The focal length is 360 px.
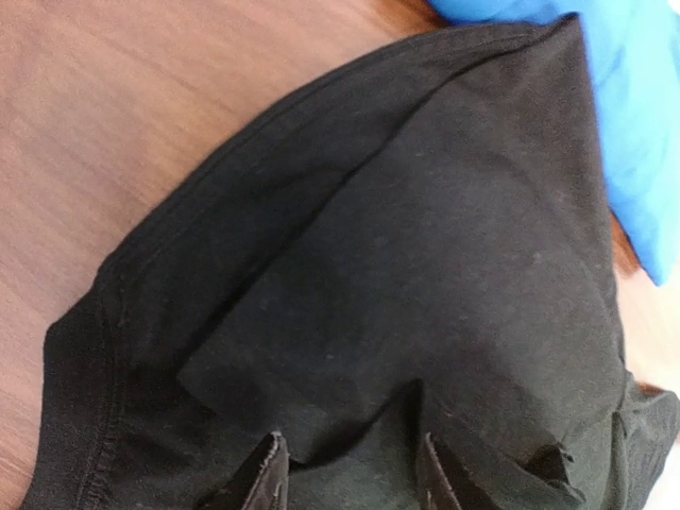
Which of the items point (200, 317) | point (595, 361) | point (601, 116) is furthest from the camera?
point (595, 361)

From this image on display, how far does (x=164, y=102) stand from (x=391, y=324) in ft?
0.34

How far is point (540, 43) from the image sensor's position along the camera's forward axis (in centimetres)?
10.3

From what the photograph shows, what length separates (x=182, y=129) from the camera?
0.09 metres

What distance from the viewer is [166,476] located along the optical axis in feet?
0.31

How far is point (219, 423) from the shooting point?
10.2 cm

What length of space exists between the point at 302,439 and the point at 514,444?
11.8cm

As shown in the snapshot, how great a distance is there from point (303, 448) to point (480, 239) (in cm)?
10.3

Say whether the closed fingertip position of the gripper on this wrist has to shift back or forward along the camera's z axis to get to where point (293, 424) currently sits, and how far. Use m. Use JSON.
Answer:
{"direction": "forward", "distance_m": 0.019}

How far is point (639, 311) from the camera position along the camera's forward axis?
209 millimetres

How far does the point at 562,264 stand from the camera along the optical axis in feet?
0.49

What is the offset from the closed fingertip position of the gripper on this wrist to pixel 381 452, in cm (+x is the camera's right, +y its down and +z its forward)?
(1.2, 1.8, 3.1)

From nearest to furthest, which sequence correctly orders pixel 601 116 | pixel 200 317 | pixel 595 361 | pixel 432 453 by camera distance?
pixel 432 453 → pixel 200 317 → pixel 601 116 → pixel 595 361

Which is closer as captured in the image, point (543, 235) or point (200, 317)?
point (200, 317)

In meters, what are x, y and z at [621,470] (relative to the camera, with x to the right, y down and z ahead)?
(0.244, 0.183, 0.219)

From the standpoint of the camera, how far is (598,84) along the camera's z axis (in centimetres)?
11.3

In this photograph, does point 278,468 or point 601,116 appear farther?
point 601,116

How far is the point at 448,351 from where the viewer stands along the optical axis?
0.13 m

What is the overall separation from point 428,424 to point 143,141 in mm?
141

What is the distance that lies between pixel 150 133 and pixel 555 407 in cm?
22.6

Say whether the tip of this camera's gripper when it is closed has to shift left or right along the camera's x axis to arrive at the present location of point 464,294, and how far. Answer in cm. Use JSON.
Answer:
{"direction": "right", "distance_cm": 4.4}

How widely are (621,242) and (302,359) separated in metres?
0.21

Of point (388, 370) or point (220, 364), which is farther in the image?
point (388, 370)

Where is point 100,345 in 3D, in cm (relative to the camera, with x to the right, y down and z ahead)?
(-7.4, 2.4, 8.6)

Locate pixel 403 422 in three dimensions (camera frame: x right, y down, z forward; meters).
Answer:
(0.021, 0.060, 0.126)

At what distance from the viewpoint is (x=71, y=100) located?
7.8cm

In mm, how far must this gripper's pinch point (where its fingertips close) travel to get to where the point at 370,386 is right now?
31
